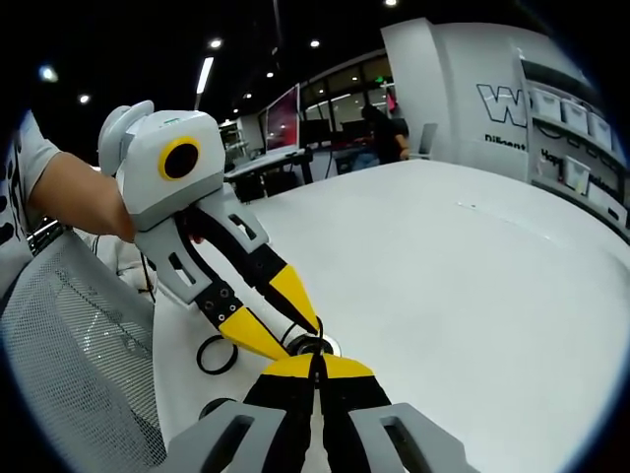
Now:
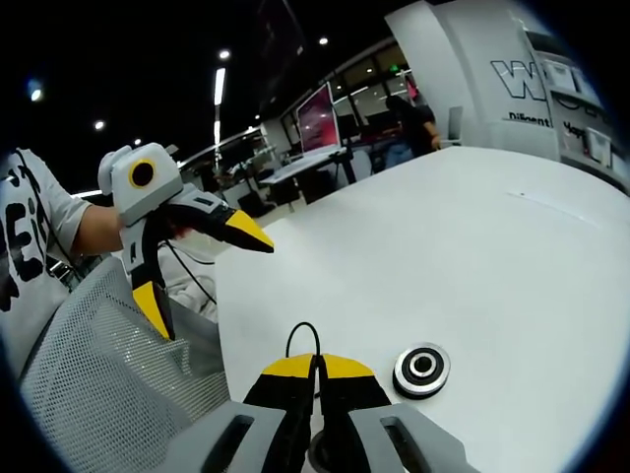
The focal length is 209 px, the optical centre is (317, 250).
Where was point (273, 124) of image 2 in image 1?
[250, 120]
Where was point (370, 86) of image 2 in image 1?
[352, 94]
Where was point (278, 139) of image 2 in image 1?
[252, 135]
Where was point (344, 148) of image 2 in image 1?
[302, 149]
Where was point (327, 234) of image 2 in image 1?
[266, 228]
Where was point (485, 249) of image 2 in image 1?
[415, 252]
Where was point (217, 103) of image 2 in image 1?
[199, 92]
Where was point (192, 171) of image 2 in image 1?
hidden
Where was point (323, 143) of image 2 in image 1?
[284, 143]
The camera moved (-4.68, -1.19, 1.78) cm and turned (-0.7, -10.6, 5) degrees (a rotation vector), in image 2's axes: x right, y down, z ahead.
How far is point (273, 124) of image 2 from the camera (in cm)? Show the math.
In image 1: (250, 120)
Lens distortion: too large to triangulate
Depth by eye: about 446.4 cm
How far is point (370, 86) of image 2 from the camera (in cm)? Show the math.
In image 1: (352, 94)
Lens distortion: too large to triangulate
Depth by eye: about 280.9 cm
